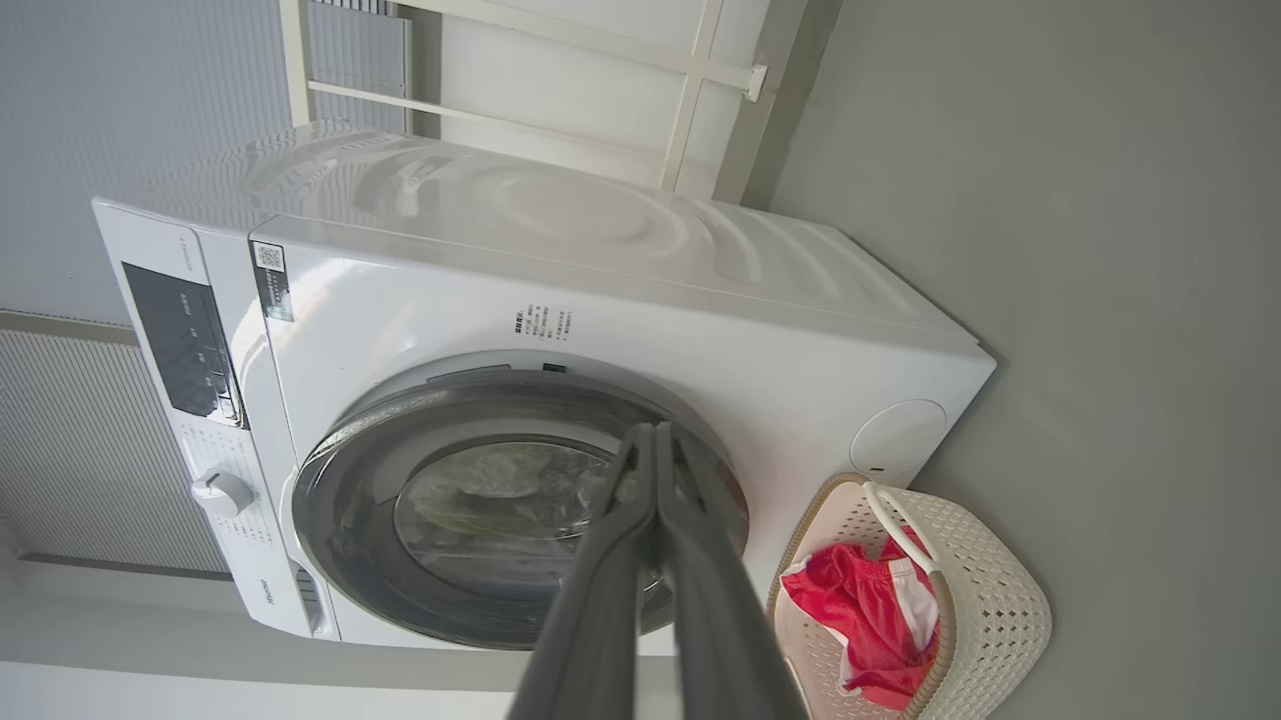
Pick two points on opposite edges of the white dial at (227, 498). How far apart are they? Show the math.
Physical size ≈ 5.6 cm
Edges: (204, 475), (241, 512)
Apparent size = √((241 - 204)² + (512 - 475)²) = 52 px
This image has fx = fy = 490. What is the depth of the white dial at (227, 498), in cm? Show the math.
Depth = focal length × physical size / apparent size = 490 × 5.6 / 52 = 52.8 cm
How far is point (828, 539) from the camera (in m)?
0.609
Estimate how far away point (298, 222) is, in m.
0.407
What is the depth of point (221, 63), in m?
1.028
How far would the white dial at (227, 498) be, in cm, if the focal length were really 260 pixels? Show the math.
Depth = focal length × physical size / apparent size = 260 × 5.6 / 52 = 28.0 cm
